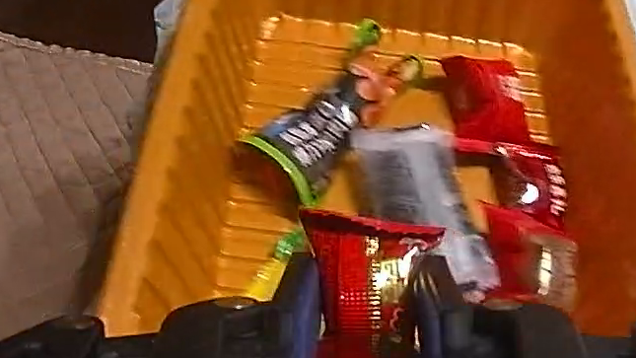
The width of the red candy near (480,88) is 36 millimetres.
From the lens, the shiny red foil snack packet near (535,257) is about 291 millimetres away.
The segment joining the shiny red foil snack packet near (535,257) and the red candy near (480,88) has a length of 100 millimetres.
From the viewpoint of this photo, the red candy near (480,88) is 361 millimetres away.
